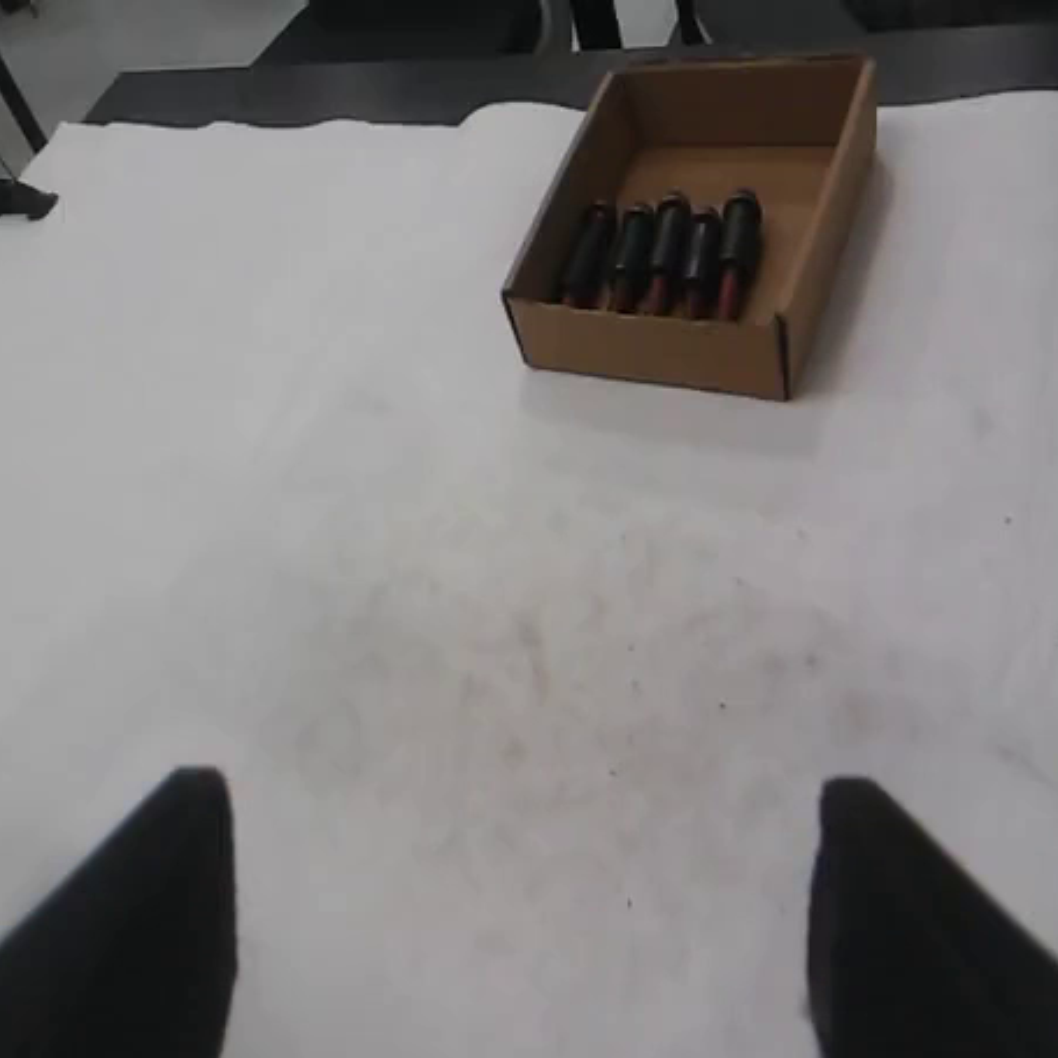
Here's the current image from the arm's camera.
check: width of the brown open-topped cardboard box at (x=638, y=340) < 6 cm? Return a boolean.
False
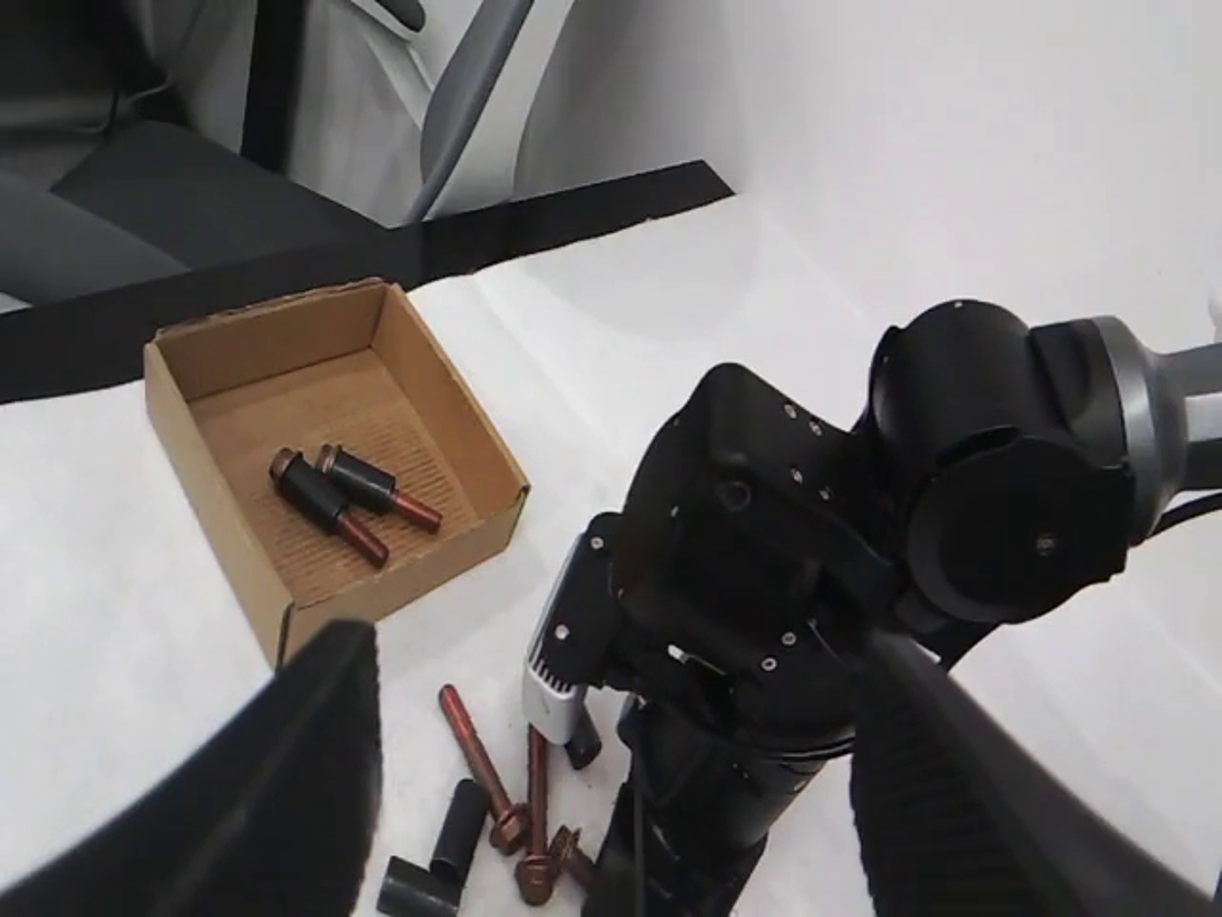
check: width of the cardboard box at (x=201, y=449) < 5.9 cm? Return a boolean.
False
